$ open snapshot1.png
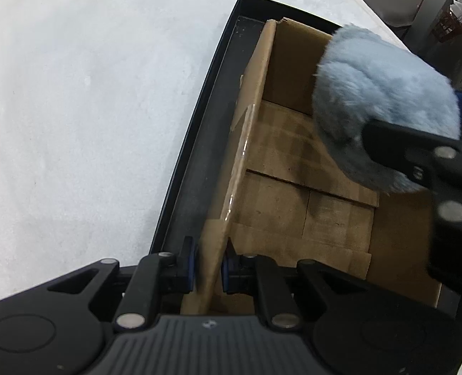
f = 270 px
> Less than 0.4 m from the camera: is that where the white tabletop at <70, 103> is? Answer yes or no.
Yes.
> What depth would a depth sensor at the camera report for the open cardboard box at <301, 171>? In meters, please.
0.213
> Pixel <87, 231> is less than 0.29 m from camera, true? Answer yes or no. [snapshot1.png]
Yes.
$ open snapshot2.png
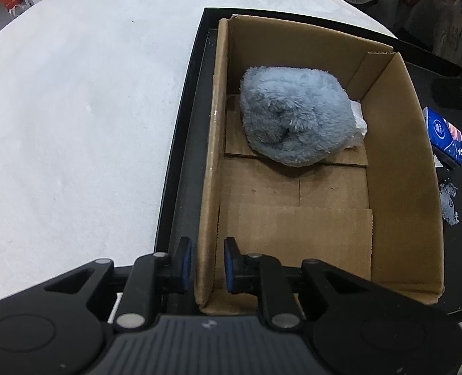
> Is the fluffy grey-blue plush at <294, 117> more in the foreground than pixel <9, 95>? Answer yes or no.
Yes.
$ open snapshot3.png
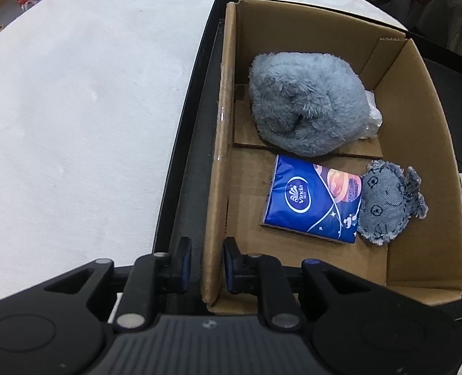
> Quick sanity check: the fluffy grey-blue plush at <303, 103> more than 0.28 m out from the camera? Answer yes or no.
No.
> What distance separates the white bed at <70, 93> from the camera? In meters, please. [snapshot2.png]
0.259
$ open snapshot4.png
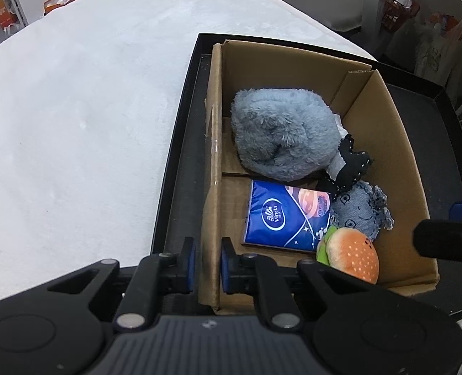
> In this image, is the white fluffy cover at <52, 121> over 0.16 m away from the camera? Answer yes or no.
Yes.
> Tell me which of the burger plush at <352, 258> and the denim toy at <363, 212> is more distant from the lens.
denim toy
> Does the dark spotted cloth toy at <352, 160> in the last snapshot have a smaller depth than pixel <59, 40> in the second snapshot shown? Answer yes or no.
Yes.
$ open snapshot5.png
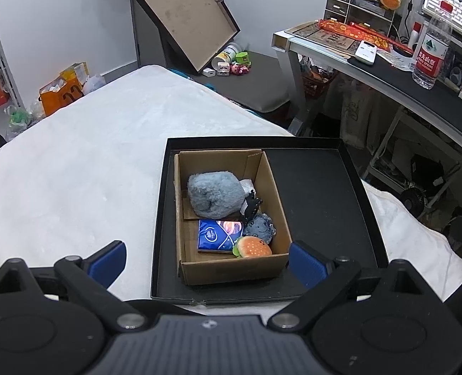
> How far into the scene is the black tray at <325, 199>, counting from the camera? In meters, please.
0.508
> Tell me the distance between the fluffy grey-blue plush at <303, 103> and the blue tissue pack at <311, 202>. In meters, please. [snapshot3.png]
0.065
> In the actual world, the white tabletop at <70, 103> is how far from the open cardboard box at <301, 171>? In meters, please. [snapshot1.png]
0.216
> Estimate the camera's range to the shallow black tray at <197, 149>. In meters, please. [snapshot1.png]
0.207
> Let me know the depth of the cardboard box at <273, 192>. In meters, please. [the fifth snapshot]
0.398
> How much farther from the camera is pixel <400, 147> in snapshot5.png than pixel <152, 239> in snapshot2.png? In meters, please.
0.630
